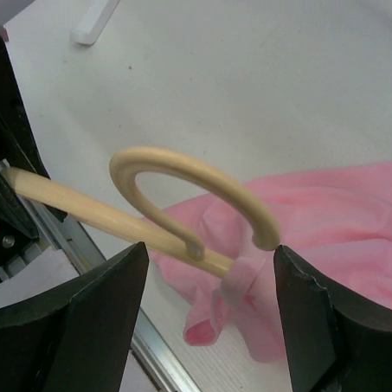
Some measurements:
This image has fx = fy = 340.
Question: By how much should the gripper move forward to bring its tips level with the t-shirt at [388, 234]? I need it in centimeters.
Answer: 16.7 cm

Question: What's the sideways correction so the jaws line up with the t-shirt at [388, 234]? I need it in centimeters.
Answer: Right 21.2 cm

